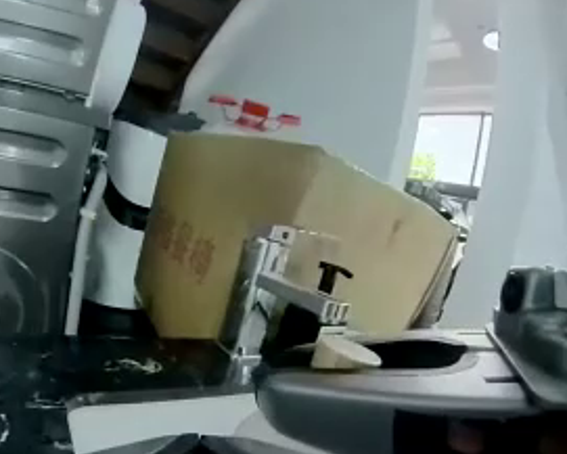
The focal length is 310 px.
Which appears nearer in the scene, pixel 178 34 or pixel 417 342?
pixel 417 342

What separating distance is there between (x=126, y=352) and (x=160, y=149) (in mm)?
1009

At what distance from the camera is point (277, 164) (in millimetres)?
482

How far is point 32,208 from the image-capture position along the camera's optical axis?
16.45 inches

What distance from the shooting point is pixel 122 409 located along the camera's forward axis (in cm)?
21.1

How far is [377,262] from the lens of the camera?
22.98 inches

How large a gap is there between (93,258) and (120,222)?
0.640ft

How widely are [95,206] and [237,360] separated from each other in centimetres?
39.1

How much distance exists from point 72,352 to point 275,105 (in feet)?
4.506

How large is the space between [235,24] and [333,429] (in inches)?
85.54

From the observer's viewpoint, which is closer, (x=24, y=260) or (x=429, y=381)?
(x=429, y=381)

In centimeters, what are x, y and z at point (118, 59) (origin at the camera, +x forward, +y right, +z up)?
(51.3, -28.6, 32.5)

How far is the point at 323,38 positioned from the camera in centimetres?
127.1

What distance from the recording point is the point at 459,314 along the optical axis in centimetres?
145.4

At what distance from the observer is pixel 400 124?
3.207 feet

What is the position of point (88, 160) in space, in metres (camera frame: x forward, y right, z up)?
(0.482, -0.328, 0.128)

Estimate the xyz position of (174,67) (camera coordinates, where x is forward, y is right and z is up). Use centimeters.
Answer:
(193.2, -66.0, 106.9)

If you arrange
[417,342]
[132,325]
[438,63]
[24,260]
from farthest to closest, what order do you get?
[438,63] → [132,325] → [24,260] → [417,342]

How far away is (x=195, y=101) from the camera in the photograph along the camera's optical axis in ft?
6.824

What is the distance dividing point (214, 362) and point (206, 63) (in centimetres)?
219.4

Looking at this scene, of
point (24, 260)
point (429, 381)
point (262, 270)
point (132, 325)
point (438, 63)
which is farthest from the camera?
point (438, 63)

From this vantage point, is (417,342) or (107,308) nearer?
(417,342)

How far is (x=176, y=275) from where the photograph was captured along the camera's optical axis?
614 millimetres
